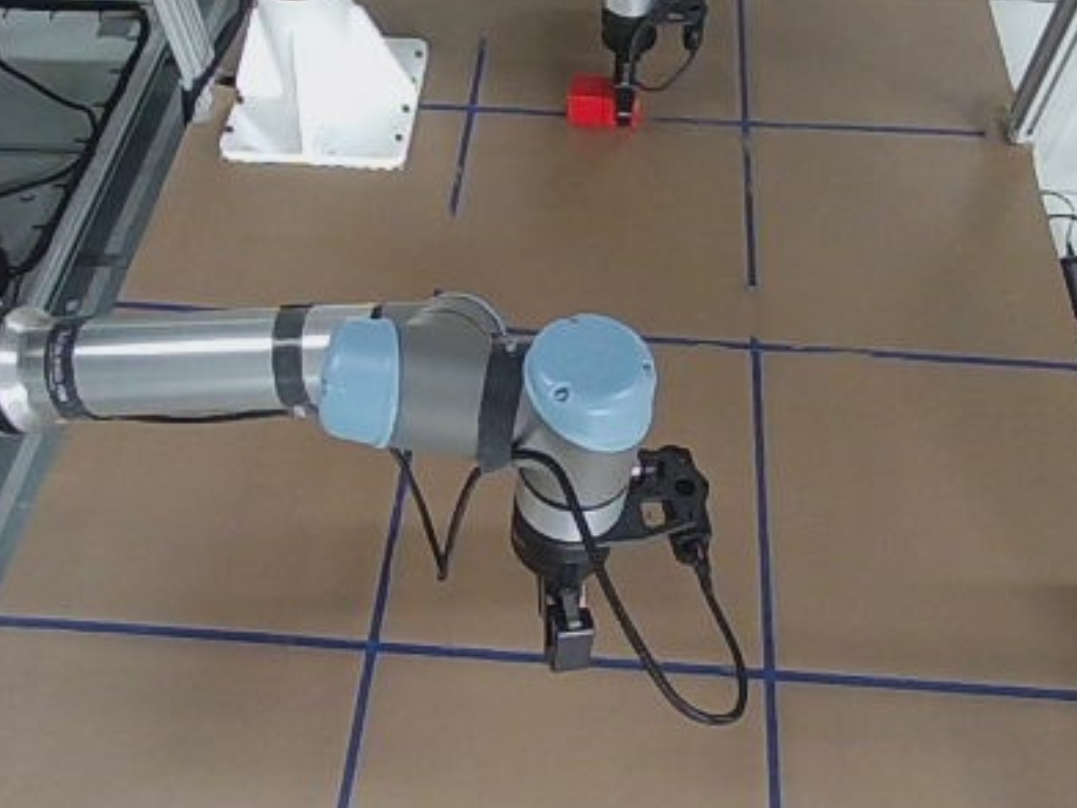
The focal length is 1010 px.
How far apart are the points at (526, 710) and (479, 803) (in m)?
0.095
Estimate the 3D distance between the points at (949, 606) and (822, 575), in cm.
13.1
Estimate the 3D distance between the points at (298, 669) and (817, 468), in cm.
59.5
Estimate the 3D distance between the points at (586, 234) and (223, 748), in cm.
74.6
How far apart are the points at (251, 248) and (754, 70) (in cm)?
78.3
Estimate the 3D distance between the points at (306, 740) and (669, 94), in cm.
101.0
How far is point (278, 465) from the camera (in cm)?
114.3
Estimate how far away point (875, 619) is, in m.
1.041
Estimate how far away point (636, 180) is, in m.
1.400
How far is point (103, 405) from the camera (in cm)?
72.9
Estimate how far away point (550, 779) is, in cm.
95.1
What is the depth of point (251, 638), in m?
1.030
